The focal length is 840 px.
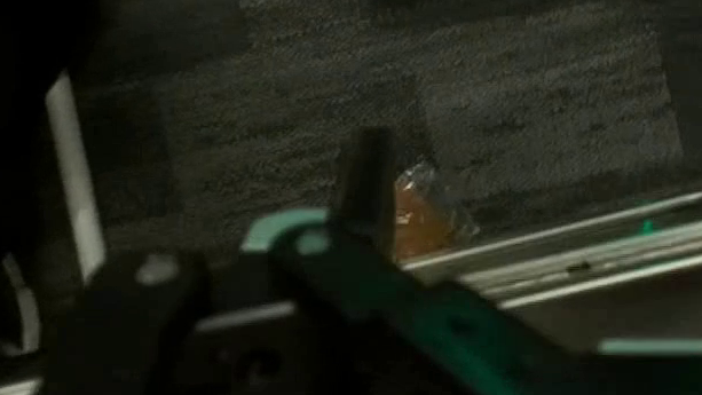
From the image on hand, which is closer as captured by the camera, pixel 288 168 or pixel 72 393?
pixel 72 393

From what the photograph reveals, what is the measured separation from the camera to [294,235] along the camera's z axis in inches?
4.63

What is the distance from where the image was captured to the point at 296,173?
1269 millimetres

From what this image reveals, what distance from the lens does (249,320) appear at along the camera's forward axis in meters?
0.115

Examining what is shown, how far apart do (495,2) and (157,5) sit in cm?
50.2

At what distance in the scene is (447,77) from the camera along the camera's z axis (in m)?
1.205

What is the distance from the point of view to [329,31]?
1.233 m

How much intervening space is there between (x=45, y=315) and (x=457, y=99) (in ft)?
2.305

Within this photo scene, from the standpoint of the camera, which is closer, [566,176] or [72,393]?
[72,393]

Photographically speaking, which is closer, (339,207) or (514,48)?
(339,207)

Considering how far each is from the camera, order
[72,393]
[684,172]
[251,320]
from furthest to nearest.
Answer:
[684,172] → [251,320] → [72,393]

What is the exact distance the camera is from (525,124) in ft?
3.904

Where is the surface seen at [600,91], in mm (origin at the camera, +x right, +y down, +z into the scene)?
(356, -151, 1161)

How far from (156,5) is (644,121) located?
738mm

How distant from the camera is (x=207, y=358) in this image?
117mm

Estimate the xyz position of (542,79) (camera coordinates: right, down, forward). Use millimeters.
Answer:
(274, -169, 1177)

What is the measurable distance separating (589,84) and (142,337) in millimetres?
1137

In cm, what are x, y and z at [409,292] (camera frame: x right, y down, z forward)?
(0.7, 1.1, 9.9)

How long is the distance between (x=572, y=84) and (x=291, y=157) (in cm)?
42.6

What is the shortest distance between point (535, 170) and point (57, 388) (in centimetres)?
114.2

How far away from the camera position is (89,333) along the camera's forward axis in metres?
0.101

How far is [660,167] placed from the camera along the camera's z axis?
1.157 meters

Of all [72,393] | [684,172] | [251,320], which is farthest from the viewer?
[684,172]
